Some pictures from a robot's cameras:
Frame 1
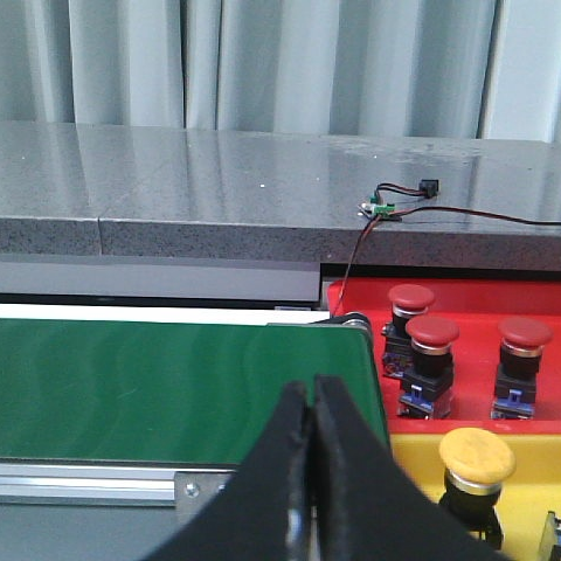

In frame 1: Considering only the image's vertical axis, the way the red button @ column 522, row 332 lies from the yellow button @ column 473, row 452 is up.
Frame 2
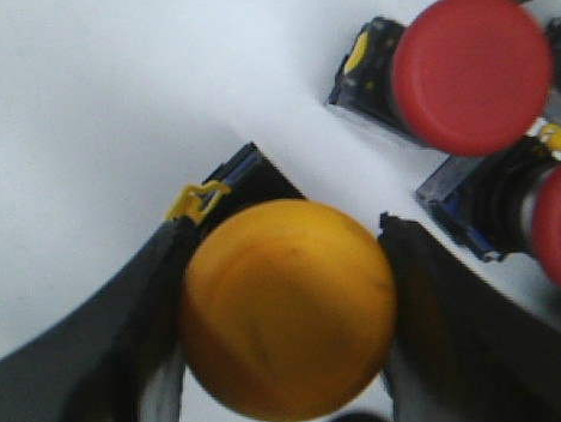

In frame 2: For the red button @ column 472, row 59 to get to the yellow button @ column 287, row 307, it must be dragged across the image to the left.
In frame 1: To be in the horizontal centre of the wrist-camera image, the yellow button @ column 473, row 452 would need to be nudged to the left.
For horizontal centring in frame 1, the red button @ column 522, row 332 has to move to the left.
